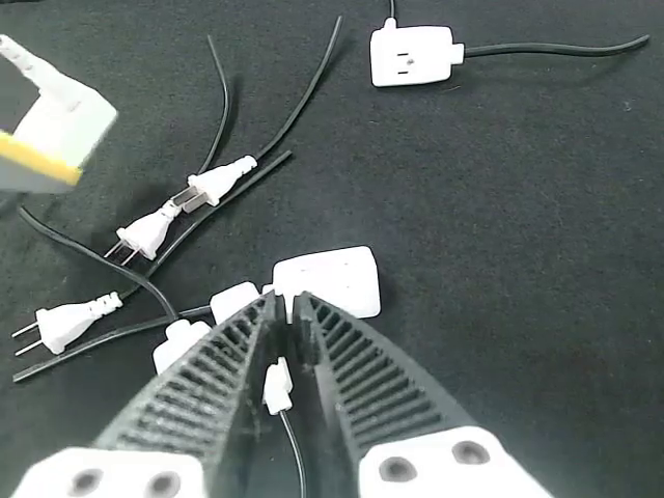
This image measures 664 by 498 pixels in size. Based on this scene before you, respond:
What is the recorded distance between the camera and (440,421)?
0.292 feet

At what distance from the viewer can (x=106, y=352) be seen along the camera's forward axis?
23.5 cm

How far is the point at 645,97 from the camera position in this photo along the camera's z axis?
0.895 ft

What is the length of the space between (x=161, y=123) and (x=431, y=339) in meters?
0.224

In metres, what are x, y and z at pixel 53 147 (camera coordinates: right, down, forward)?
(-0.126, -0.044, 0.220)

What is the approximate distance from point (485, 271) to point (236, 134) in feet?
0.570

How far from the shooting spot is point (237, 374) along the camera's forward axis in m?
0.103

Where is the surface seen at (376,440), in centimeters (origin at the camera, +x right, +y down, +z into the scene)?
(0.9, 3.6, 8.7)

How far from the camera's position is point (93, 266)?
263mm

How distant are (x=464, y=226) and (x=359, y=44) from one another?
16.4 cm

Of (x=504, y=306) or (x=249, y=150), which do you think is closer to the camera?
(x=504, y=306)

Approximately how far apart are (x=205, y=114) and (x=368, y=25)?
13.4 cm

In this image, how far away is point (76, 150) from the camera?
0.226 m

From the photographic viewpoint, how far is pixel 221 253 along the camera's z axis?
0.256 m

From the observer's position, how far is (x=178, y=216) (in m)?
0.273

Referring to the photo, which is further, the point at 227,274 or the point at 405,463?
the point at 227,274

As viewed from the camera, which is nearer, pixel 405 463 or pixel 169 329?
pixel 405 463
